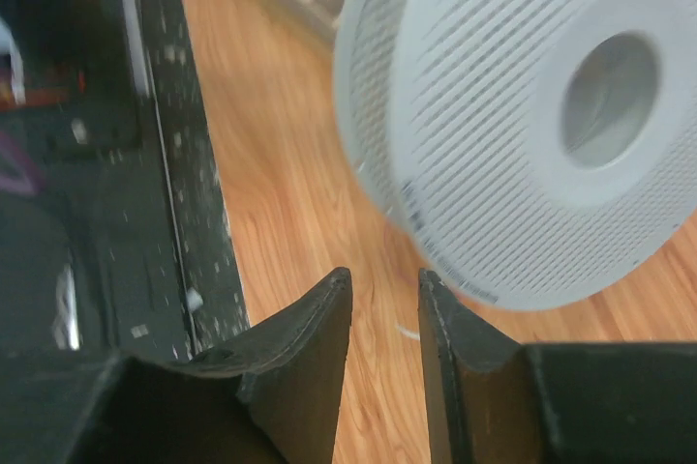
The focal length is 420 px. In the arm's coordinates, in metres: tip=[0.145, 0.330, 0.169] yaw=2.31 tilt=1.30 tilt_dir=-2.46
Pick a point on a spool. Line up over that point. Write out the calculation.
Spool: pixel (542, 116)
Where the gripper would land: (347, 344)
Offset right in the picture ≈ 0.054 m
Offset up in the picture ≈ 0.056 m
Picture right, in the arm's axes = (cos(yaw), sin(yaw)) = (cos(2.31), sin(2.31)) = (-0.674, 0.739)
Picture up, in the arm's axes = (-sin(yaw), cos(yaw)) = (-0.739, -0.674)
Move = offset right × picture right + offset up × picture up = 0.054 × (-0.674, 0.739) + 0.056 × (-0.739, -0.674) = (-0.078, 0.002) m
Goal = tip + move = (0.145, 0.330) + (-0.078, 0.002) = (0.067, 0.332) m
Length of the move = √((-0.078)² + 0.002²) = 0.078 m
Lined up before moving (within 0.02 m)? 0.078 ≥ 0.02, so no
